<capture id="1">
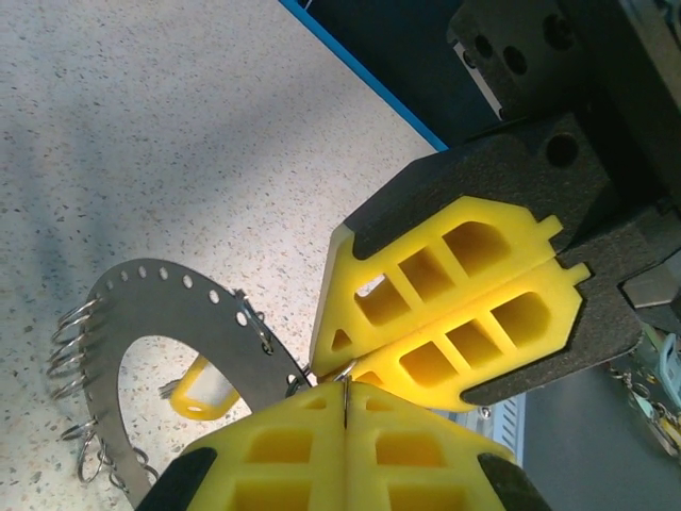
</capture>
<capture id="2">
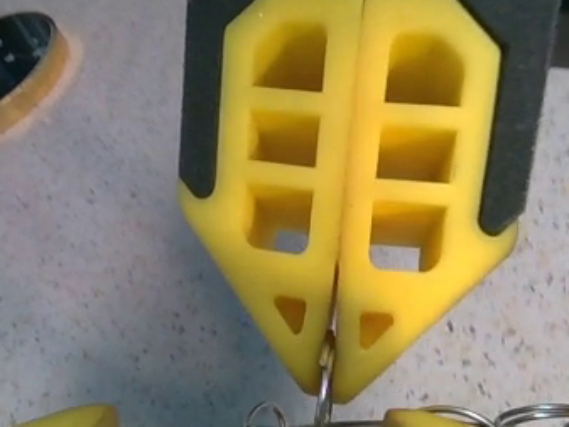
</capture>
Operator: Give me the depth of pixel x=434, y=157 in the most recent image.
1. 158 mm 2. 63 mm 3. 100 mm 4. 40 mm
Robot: 3. 100 mm
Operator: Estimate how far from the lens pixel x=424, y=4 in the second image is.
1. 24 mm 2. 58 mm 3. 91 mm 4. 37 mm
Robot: 3. 91 mm
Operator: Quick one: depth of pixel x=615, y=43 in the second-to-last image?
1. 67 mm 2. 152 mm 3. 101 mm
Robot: 1. 67 mm
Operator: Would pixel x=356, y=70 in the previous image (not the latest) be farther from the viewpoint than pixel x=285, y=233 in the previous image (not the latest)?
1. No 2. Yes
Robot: 2. Yes
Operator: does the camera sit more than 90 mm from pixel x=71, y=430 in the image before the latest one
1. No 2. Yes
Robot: 2. Yes
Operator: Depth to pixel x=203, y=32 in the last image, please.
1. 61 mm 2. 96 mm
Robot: 2. 96 mm
